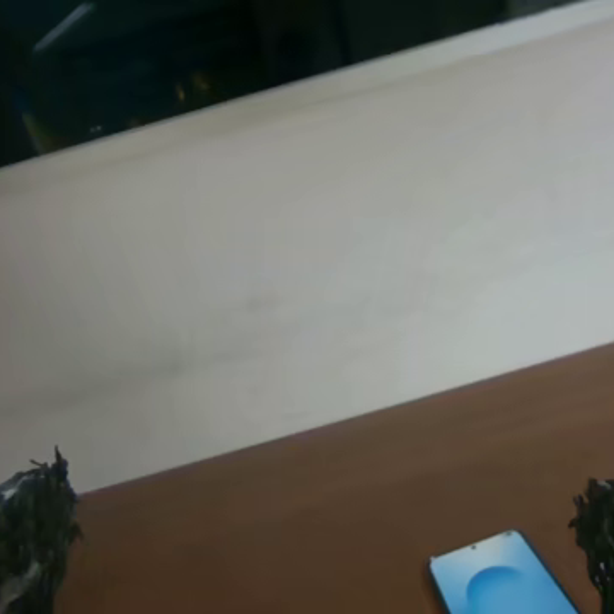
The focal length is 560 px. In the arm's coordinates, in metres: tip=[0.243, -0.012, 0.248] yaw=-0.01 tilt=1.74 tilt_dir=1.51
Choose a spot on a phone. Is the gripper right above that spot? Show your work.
Phone: at (493, 579)
Going straight down, the gripper lands: below the picture
Gap right in the picture ≈ 0.042 m
Gap up in the picture ≈ 0.236 m
Picture right, in the arm's axes = (cos(yaw), sin(yaw)) = (cos(-0.01), sin(-0.01)) = (1.000, -0.010)
Picture up, in the arm's axes = (-sin(yaw), cos(yaw)) = (0.010, 1.000)
Move = gap right * picture right + gap up * picture up = 0.042 * (1.000, -0.010) + 0.236 * (0.010, 1.000) = (0.044, 0.236) m
Goal = tip + move = (0.243, -0.012) + (0.044, 0.236) = (0.287, 0.224) m
Distance to move = sqrt(0.044^2 + 0.236^2) = 0.240 m
Lined up (within 0.02 m)? 0.240 >= 0.02, so no
